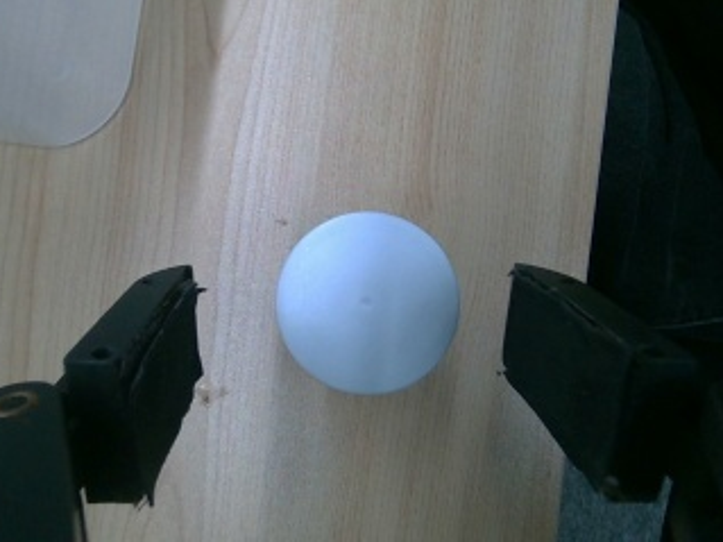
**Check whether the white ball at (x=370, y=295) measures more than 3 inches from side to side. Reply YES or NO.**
NO

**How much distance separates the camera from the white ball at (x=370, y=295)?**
4.3 inches

